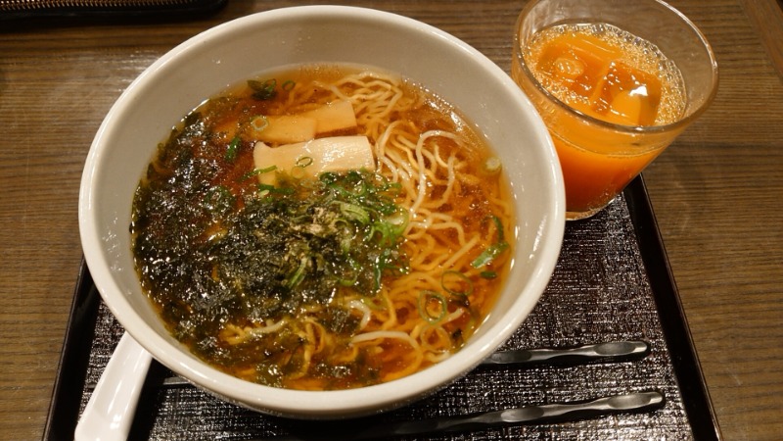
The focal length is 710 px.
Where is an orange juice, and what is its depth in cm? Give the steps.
Location: (604, 97)
Endpoints: (586, 24), (616, 193)
Apparent span = sqrt((616 - 586)**2 + (193 - 24)**2) = 172 px
Actual span ~ 7.4 cm
Depth = focal length * actual span / apparent span = 710 * 7.4 / 172 = 30.5 cm
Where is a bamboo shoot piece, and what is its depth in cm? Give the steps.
Location: (313, 157)
Endpoints: (254, 163), (372, 151)
Apparent span = sqrt((372 - 254)**2 + (163 - 151)**2) = 119 px
Actual span ~ 4.7 cm
Depth = focal length * actual span / apparent span = 710 * 4.7 / 119 = 28.0 cm
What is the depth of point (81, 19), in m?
0.369
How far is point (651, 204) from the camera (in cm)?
32.0
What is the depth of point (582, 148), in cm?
28.7
